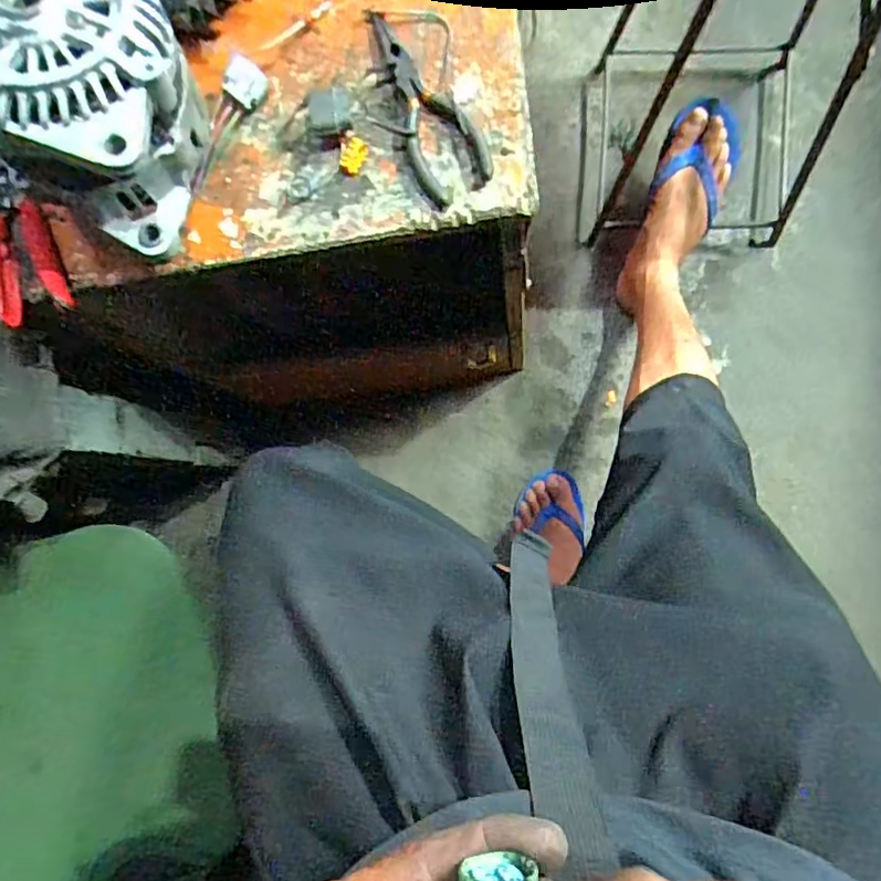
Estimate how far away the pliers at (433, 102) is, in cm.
44.8
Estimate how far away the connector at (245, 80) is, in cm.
45.4
